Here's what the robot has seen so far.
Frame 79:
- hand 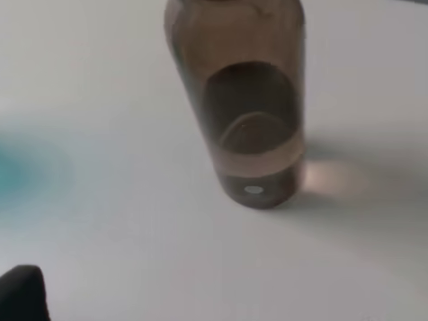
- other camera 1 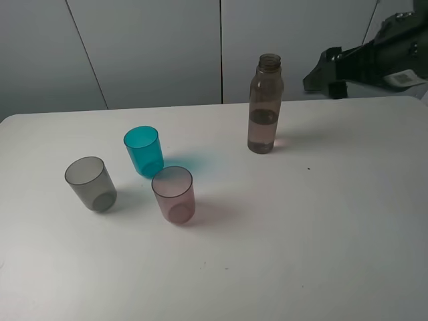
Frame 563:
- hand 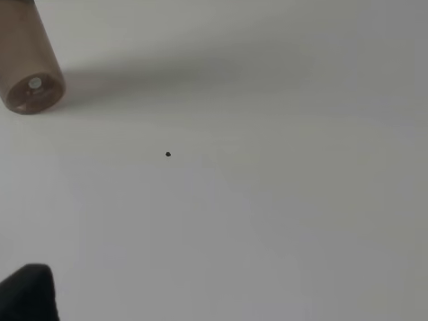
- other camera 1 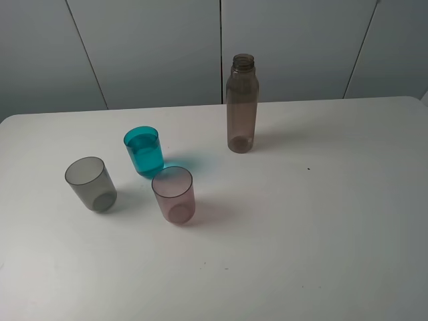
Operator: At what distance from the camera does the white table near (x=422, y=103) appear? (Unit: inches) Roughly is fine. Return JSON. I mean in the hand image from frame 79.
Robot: {"estimate_in": 17}
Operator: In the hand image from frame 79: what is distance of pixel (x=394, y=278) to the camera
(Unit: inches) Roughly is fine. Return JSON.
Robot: {"estimate_in": 14}
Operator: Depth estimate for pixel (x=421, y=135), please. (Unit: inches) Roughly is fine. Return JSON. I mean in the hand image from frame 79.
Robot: {"estimate_in": 16}
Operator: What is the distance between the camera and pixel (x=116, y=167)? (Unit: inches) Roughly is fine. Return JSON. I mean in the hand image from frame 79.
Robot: {"estimate_in": 17}
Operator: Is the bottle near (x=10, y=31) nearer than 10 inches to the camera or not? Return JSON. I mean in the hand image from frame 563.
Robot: {"estimate": false}
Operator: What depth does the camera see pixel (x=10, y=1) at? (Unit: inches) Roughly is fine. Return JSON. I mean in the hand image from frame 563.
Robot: {"estimate_in": 18}
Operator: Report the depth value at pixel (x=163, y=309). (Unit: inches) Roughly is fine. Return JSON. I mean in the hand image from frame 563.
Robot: {"estimate_in": 16}
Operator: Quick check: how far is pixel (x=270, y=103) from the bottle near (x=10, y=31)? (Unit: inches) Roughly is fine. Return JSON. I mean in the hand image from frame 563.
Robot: {"estimate_in": 9}
